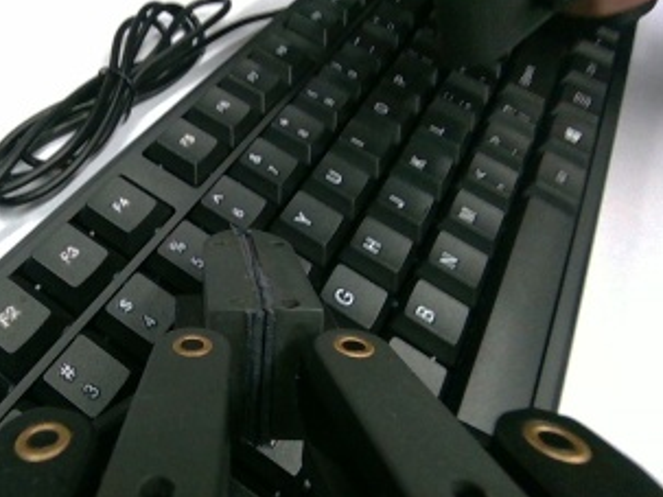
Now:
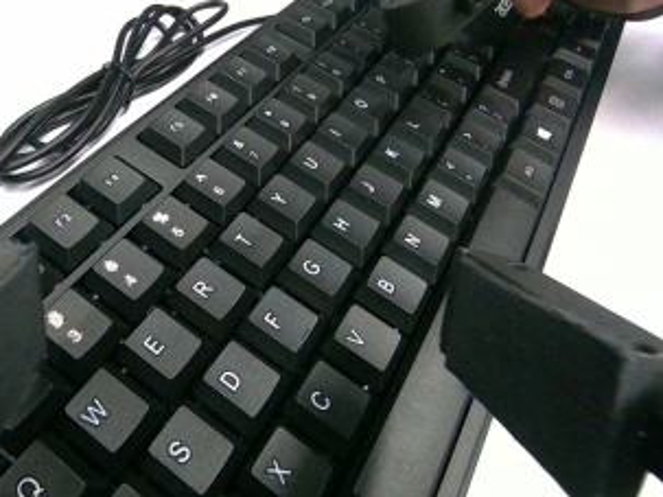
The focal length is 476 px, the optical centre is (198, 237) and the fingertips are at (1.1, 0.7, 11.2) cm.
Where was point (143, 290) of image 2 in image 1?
[163, 332]
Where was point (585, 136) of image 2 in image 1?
[612, 136]
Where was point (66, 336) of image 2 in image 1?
[81, 391]
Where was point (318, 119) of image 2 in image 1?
[337, 126]
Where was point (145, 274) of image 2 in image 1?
[163, 313]
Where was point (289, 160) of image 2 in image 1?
[311, 175]
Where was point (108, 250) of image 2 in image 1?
[121, 286]
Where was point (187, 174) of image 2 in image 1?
[201, 193]
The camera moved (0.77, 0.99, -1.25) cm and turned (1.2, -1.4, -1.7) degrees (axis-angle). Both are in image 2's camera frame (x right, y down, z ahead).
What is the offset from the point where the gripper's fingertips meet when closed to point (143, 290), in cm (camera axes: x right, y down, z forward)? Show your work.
Same point in image 1: (163, 332)
Lens distortion: small
With the camera's turn undone = (163, 332) rotated by (-1.2, 1.4, 1.7) degrees = (172, 341)
Disparity in y = 341 - 290 = 51 px
Pixels from centre = 341 - 237 = 104 px
Depth = (focal length * move down - pixels from centre * move ahead) / disparity = (476 * 0.99 - 104 * (-1.25)) / 51 = (471.24 - (-130)) / 51 = 601.24 / 51 = 11.8 cm
Right of the camera = (x - centre x) * depth / focal length = (143 - 198) * 11.8 / 476 = -1.4 cm
Down from the camera = (y - centre y) * depth / focal length = (290 - 237) * 11.8 / 476 = 1.3 cm
From the fingertips = (right, down, depth) - fingertips = (-1.4, 1.3, 11.8) - (1.1, 0.7, 11.2) = (-2.5, 0.6, 0.6) cm
Is that point where the fingertips would close? maybe
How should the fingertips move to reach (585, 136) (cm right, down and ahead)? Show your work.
Same point in image 1: (612, 136)
Lens distortion: small
With the camera's turn undone = (612, 136) rotated by (-1.2, 1.4, 1.7) degrees = (634, 157)
Disparity in x = 634 - 585 = 49 px
Pixels from centre = 634 - 198 = 436 px
Depth = (focal length * move right - pixels from centre * move ahead) / disparity = (476 * 0.77 - 436 * (-1.25)) / 49 = (366.52 - (-545)) / 49 = 911.52 / 49 = 18.6 cm
Right of the camera: about 15.3 cm
Down from the camera: about -4.0 cm
From the fingertips = (right, down, depth) - fingertips = (15.3, -4.0, 18.6) - (1.1, 0.7, 11.2) = (14.2, -4.7, 7.4) cm
Is that point where the fingertips would close? no
